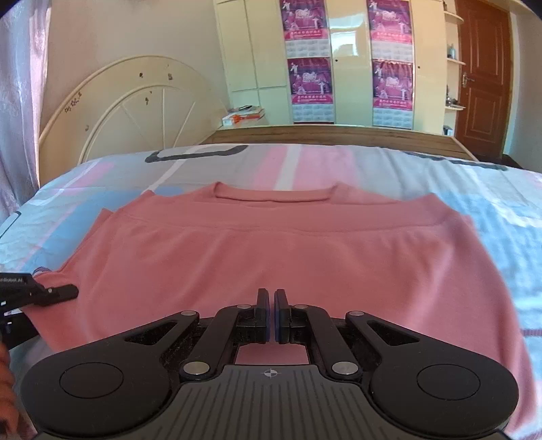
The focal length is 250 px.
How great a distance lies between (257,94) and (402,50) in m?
1.522

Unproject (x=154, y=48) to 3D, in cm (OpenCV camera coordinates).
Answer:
(-78.2, -124.5, 120.0)

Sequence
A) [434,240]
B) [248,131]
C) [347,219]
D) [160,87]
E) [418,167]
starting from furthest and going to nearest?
1. [248,131]
2. [160,87]
3. [418,167]
4. [347,219]
5. [434,240]

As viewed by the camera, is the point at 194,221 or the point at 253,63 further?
the point at 253,63

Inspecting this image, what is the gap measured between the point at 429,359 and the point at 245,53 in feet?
8.750

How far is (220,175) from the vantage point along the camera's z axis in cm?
43.0

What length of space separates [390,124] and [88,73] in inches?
98.53

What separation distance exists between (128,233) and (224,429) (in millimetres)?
344

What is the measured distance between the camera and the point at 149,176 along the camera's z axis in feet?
1.570

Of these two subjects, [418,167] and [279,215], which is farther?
[418,167]

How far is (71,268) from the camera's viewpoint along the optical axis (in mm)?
279

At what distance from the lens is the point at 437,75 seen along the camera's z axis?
1.659 m

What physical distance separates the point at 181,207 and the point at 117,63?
4.158ft

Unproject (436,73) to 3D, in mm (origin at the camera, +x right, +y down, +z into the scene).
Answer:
(1575, -1557, 1652)

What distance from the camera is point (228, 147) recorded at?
0.539 m

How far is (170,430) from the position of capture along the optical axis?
0.035 metres

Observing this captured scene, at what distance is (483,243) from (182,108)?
6.112ft

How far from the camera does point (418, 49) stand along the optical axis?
156.3 cm

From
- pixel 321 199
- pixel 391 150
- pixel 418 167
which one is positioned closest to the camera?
pixel 321 199

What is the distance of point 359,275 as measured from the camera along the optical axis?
0.727ft

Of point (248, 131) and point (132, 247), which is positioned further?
point (248, 131)

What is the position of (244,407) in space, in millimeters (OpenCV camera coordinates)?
(-6, 36, 44)

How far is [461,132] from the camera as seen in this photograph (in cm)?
224.4
